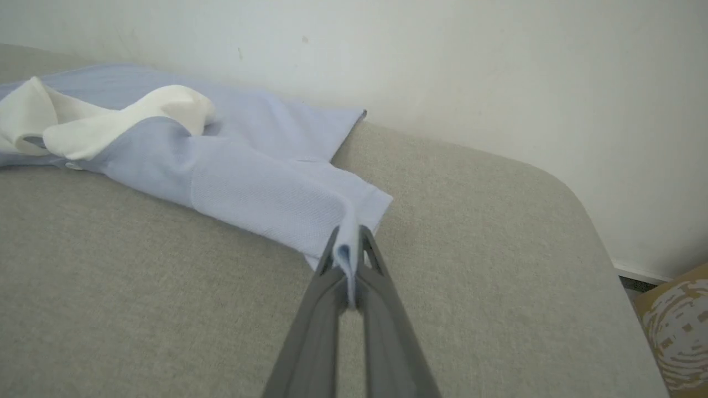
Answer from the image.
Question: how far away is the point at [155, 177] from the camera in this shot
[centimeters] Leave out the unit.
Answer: 19.7

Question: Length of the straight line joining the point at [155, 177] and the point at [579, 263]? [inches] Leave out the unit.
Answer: 15.2

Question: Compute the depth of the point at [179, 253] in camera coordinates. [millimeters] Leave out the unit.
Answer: 197

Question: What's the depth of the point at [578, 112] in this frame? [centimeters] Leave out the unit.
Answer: 42.4

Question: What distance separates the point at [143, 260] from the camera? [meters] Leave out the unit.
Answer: 0.189

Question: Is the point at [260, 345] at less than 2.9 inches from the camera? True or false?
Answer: false

